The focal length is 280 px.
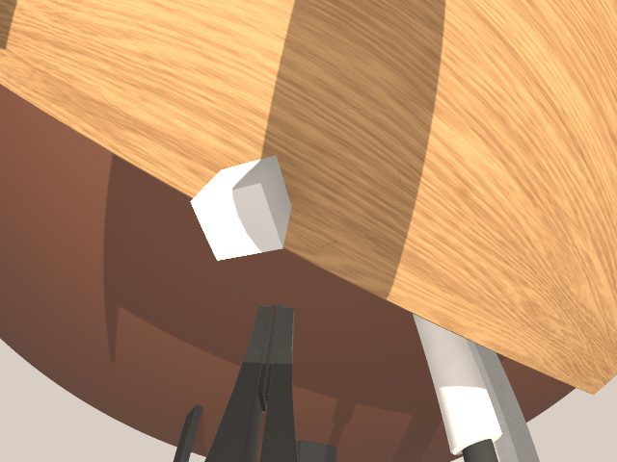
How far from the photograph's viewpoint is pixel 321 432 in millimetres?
2099

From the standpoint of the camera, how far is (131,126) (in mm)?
120

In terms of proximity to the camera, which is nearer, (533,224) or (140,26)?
(140,26)

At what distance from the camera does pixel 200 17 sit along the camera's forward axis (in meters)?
0.10

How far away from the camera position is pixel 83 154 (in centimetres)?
93.1

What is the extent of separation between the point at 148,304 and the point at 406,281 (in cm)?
154.2

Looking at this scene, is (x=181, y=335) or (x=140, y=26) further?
(x=181, y=335)

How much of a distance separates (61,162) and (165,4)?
54.97 inches

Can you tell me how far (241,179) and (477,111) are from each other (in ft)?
0.37

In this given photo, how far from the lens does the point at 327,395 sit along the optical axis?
170.7 centimetres

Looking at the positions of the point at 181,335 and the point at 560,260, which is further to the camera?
the point at 181,335

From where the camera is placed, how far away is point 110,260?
120.6 cm

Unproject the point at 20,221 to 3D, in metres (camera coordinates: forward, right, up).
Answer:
(1.119, -1.784, 0.057)

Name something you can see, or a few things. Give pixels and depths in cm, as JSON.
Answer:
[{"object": "block", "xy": [244, 209], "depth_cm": 10.0}]

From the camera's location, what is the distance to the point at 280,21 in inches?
3.81

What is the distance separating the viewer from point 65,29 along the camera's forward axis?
88 mm

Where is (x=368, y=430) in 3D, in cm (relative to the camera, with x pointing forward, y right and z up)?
(207.5, 53.9, -179.0)

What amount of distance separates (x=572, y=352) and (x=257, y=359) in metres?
0.39
